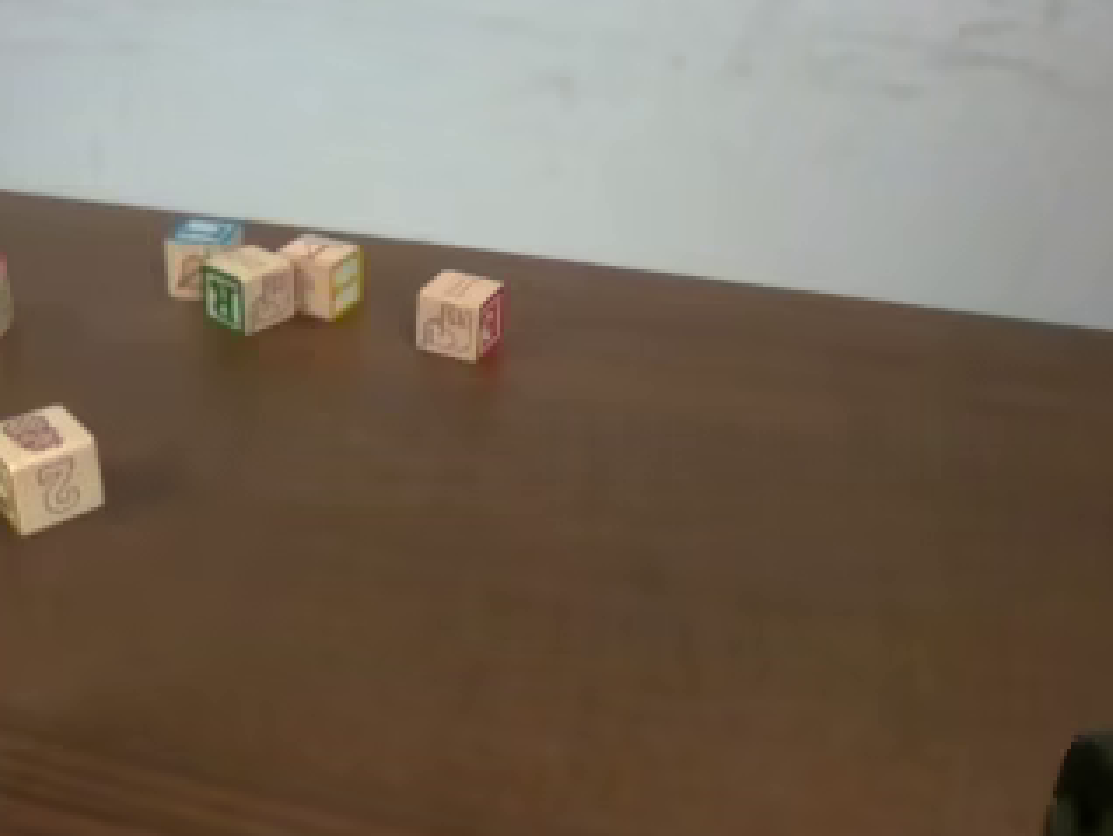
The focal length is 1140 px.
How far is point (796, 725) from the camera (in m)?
0.338
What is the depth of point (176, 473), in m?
0.431
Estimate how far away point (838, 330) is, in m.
0.579
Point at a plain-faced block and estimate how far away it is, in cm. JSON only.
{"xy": [40, 445], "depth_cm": 39.0}
